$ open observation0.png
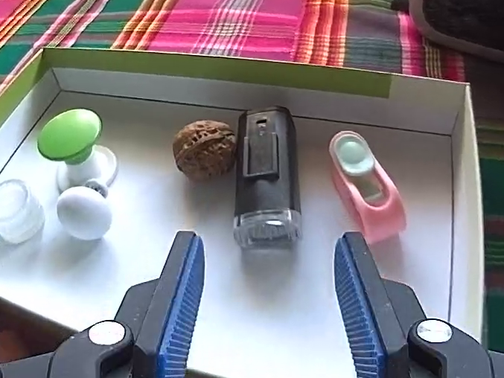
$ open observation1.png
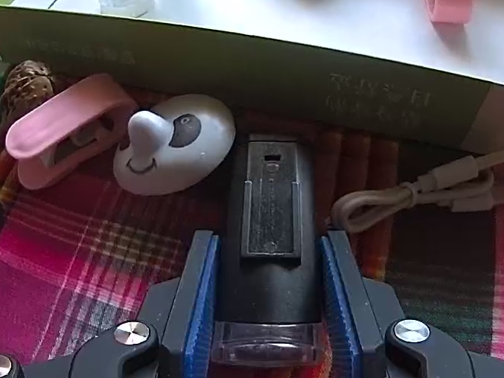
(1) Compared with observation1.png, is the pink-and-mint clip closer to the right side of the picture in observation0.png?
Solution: Yes.
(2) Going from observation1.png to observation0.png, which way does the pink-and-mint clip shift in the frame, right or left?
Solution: Right.
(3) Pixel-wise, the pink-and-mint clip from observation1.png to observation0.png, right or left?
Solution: Right.
